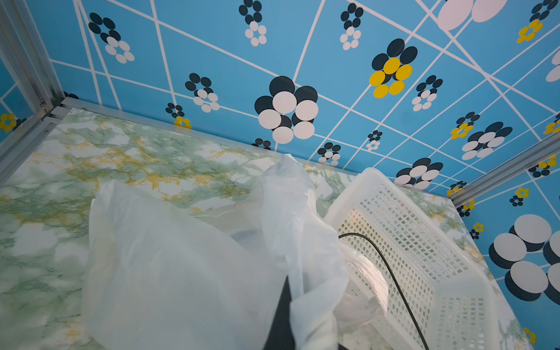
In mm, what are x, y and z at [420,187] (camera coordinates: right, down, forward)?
(512, 42, 725)

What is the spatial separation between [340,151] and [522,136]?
0.519m

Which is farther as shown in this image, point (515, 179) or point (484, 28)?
point (515, 179)

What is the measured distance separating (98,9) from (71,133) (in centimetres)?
20.3

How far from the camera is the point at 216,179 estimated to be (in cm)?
45.4

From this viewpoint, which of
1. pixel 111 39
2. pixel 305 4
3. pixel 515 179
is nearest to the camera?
pixel 305 4

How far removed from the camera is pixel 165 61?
0.406m

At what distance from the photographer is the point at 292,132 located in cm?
53.7

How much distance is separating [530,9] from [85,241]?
0.808m

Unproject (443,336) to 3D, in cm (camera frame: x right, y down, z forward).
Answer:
(33.2, 30.5, 41.3)

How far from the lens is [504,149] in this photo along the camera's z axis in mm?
581

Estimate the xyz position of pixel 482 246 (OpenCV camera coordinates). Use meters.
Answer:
(0.691, 0.230, 0.674)

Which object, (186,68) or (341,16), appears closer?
(341,16)

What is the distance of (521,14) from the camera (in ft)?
1.080

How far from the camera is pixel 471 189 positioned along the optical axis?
27.85 inches

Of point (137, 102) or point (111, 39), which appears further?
point (137, 102)

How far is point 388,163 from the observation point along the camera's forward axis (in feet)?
2.070

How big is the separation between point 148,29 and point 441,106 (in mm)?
633

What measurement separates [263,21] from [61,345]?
0.490 metres

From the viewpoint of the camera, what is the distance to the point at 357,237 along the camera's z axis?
49.1 centimetres

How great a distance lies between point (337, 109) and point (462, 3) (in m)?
0.271

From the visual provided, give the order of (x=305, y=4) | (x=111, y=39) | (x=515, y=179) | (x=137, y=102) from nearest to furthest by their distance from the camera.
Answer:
(x=305, y=4), (x=111, y=39), (x=137, y=102), (x=515, y=179)

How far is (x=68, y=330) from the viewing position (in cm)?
28.1
